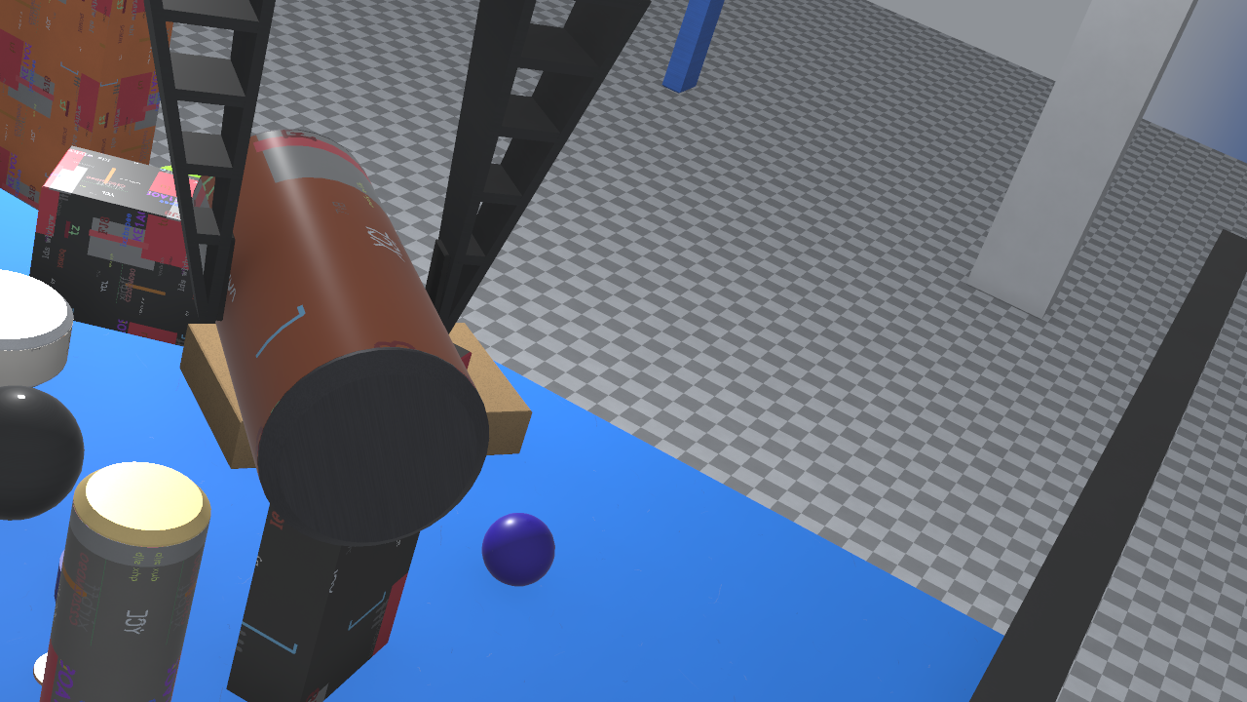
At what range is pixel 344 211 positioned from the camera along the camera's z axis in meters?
0.42

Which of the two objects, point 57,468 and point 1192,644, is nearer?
point 57,468

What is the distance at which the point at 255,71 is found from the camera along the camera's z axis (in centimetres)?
36.6

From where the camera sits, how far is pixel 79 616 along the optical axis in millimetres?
642

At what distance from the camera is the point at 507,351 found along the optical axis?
2.53 meters

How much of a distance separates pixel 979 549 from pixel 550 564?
166.4cm

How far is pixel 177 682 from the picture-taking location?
74.9cm

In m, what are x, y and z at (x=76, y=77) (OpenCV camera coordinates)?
(-0.349, -0.174, 1.035)

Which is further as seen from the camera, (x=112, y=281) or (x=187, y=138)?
(x=112, y=281)

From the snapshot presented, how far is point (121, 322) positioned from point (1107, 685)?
163.2cm

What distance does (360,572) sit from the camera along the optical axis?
734mm

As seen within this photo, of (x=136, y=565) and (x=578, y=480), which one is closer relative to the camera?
(x=136, y=565)

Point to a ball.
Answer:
[518,549]

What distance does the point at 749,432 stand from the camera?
8.308 ft

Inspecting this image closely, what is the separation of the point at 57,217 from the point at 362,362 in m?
0.66

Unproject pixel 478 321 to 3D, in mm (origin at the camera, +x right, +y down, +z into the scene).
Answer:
(-230, -47, 2585)

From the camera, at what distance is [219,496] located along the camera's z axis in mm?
879

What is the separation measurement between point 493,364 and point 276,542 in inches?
12.98
